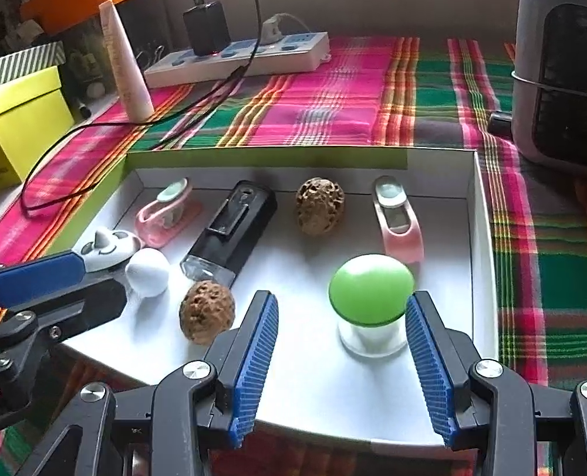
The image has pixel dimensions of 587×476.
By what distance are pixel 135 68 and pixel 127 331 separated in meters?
0.291

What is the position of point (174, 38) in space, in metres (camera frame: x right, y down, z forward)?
(-0.233, -0.362, 0.572)

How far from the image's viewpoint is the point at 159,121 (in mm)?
356

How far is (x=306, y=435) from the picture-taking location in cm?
10.2

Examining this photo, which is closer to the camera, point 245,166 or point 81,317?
point 81,317

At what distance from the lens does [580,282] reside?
0.455 feet

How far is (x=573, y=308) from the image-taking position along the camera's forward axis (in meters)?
0.132

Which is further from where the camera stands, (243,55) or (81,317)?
(243,55)

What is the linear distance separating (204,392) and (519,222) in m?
0.181

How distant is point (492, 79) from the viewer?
292 mm

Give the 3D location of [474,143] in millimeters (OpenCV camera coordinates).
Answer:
(125, -66, 224)

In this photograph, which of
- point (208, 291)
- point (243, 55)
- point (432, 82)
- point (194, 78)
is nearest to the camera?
point (208, 291)

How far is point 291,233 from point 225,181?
65 mm

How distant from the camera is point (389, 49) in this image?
0.378 m

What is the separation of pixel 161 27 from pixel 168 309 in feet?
1.884

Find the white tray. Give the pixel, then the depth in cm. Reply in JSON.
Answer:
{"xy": [481, 227], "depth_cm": 14.4}

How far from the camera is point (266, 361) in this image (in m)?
0.106

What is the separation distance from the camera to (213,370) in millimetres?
82

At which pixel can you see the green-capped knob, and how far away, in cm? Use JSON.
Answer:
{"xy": [370, 289], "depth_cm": 13.3}
